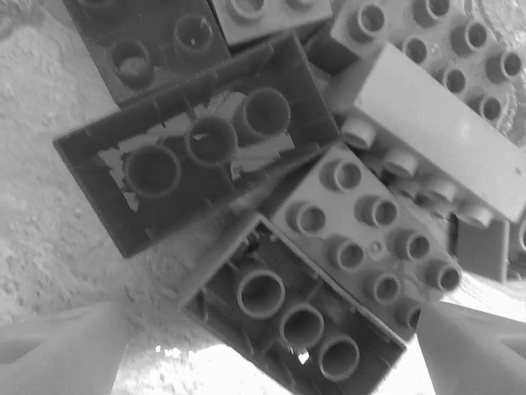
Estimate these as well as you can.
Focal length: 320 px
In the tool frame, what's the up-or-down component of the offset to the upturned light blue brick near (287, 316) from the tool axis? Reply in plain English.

The up/down offset of the upturned light blue brick near (287, 316) from the tool axis, in the gripper frame, is 4 mm up.

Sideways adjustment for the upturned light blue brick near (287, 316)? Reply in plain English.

Seen from the wrist camera, the upturned light blue brick near (287, 316) is offset from the fingertips by 4 mm right.

